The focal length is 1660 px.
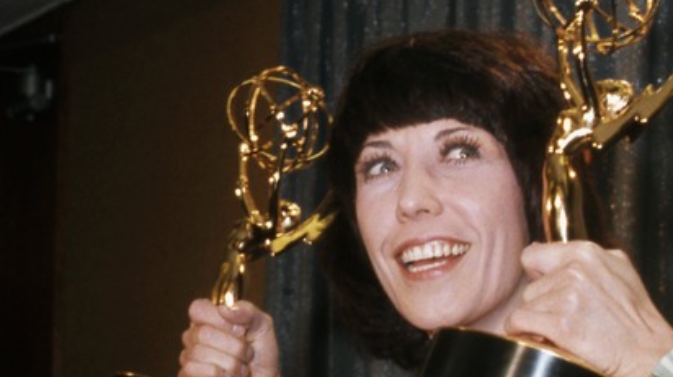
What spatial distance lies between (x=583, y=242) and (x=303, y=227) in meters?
0.60

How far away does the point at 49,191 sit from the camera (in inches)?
193

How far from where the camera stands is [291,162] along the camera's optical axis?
5.60 feet

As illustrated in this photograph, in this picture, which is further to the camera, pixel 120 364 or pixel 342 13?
pixel 120 364

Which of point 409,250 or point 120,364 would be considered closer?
point 409,250

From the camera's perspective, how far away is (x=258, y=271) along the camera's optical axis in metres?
3.63

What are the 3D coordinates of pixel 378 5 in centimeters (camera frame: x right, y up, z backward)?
(8, 34, -306)

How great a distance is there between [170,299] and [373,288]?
2.14 metres

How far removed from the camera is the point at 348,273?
6.32ft

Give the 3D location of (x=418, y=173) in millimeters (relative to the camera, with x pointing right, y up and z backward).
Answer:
(77, 14, -1552)

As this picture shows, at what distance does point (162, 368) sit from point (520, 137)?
2.57 m

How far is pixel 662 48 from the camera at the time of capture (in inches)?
91.3

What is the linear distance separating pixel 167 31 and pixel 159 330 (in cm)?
73

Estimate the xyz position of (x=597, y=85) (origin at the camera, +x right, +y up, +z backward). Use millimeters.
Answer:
(196, 78, -1248)

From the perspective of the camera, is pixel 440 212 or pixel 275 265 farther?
pixel 275 265

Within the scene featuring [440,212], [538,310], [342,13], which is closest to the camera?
[538,310]

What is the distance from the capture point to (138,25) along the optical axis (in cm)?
424

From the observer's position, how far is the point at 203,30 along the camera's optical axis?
392cm

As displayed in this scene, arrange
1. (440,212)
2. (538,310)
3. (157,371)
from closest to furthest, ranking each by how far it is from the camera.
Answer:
(538,310) < (440,212) < (157,371)

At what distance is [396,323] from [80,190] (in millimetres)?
2776

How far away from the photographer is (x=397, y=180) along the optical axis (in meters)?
1.58

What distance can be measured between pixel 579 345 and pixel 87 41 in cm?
356

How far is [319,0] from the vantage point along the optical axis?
322 centimetres
